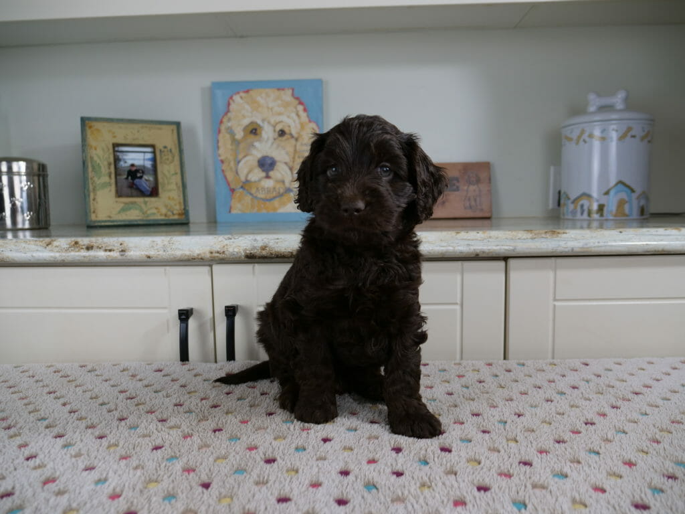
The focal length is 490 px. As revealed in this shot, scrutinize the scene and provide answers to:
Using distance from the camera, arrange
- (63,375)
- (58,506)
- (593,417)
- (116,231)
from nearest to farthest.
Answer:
(58,506) → (593,417) → (63,375) → (116,231)

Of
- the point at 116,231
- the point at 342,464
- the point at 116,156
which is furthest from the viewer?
the point at 116,156

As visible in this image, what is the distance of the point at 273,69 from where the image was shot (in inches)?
70.6

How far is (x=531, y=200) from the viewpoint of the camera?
1.81 metres

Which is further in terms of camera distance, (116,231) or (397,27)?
(397,27)

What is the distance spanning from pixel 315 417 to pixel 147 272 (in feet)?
2.09

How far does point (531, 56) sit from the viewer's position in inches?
69.2

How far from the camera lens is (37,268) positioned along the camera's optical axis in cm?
123

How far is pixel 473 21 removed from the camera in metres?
1.68

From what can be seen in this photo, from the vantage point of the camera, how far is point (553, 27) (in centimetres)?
174

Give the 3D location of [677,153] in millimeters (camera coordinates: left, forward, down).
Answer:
(-1206, 1767, -372)

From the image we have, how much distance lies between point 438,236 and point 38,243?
979 mm

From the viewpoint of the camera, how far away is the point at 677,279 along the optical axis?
1203mm

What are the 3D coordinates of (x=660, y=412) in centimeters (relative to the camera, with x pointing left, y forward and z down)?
(-54, 83, 26)

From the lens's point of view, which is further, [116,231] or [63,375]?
[116,231]

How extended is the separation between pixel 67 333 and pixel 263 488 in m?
0.89

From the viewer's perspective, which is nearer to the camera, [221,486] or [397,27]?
[221,486]

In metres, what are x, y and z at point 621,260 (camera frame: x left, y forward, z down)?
(-0.68, 1.20, 0.01)

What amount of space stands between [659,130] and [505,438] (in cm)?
154

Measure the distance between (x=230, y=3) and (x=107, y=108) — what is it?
717 millimetres

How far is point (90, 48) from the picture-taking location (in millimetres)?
1800

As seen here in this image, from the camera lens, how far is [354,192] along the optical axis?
771 mm

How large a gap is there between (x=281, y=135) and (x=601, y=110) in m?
1.09
